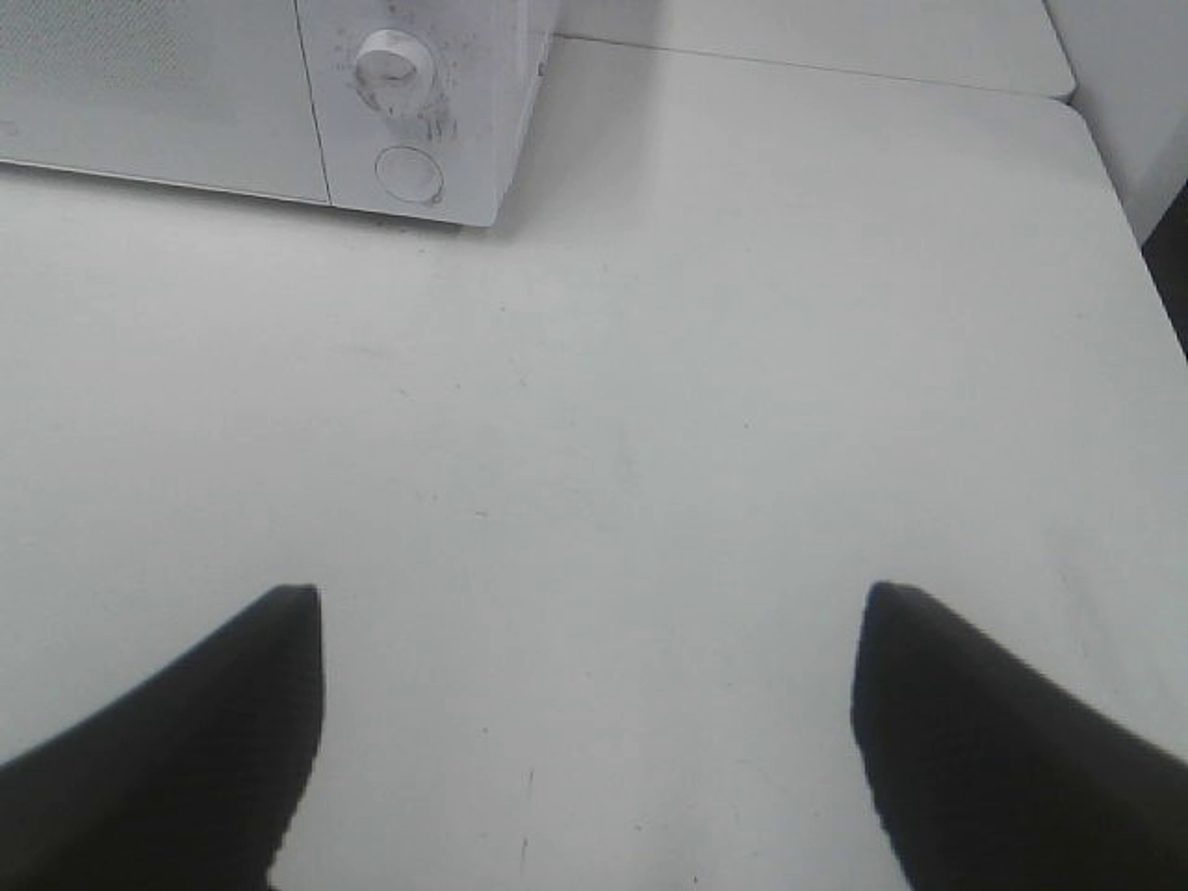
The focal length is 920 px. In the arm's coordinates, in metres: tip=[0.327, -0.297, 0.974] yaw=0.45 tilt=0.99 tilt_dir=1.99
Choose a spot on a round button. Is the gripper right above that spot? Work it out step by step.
Round button: pixel (411, 175)
Where the gripper would land: below the picture
Offset right in the picture ≈ -0.078 m
Offset up in the picture ≈ 0.346 m
Picture right, in the arm's axes = (cos(yaw), sin(yaw)) = (cos(0.45), sin(0.45)) = (0.900, 0.435)
Picture up, in the arm's axes = (-sin(yaw), cos(yaw)) = (-0.435, 0.900)
Move = offset right × picture right + offset up × picture up = -0.078 × (0.900, 0.435) + 0.346 × (-0.435, 0.900) = (-0.221, 0.277) m
New position = tip + move = (0.327, -0.297) + (-0.221, 0.277) = (0.106, -0.020) m
Length of the move = √((-0.221)² + 0.277²) = 0.354 m
Lined up (within 0.02 m)? 0.354 ≥ 0.02, so no
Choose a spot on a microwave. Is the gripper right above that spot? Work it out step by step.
Microwave: pixel (385, 106)
Where the gripper would land: below the picture
Offset right in the picture ≈ -0.084 m
Offset up in the picture ≈ 0.334 m
Picture right, in the arm's axes = (cos(yaw), sin(yaw)) = (cos(0.45), sin(0.45)) = (0.900, 0.435)
Picture up, in the arm's axes = (-sin(yaw), cos(yaw)) = (-0.435, 0.900)
Move = offset right × picture right + offset up × picture up = -0.084 × (0.900, 0.435) + 0.334 × (-0.435, 0.900) = (-0.221, 0.264) m
New position = tip + move = (0.327, -0.297) + (-0.221, 0.264) = (0.106, -0.033) m
Length of the move = √((-0.221)² + 0.264²) = 0.344 m
Lined up (within 0.02 m)? 0.344 ≥ 0.02, so no
